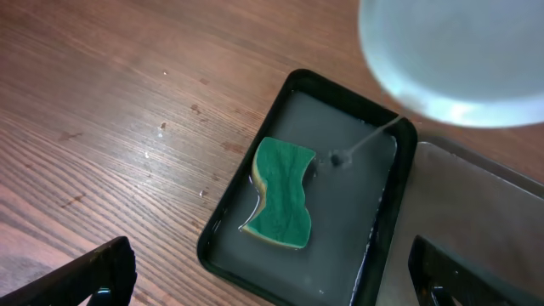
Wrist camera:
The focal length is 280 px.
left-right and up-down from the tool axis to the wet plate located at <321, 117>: 6.9 centimeters right / 5.2 centimeters down
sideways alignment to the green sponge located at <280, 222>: 1.0 centimeters right
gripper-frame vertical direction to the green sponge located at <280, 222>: down
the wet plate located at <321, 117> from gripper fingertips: 30.8 centimeters
